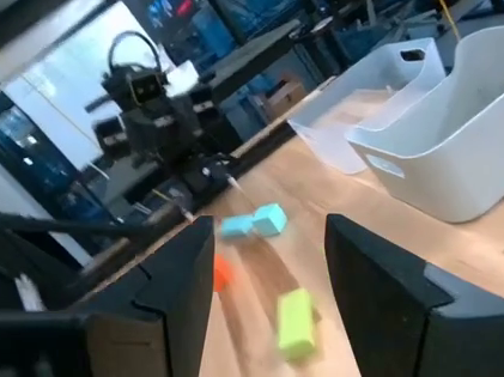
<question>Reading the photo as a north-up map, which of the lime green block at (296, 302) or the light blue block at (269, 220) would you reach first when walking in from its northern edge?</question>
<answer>The light blue block</answer>
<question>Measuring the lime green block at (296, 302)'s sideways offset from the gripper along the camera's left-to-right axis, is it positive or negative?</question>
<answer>Positive</answer>
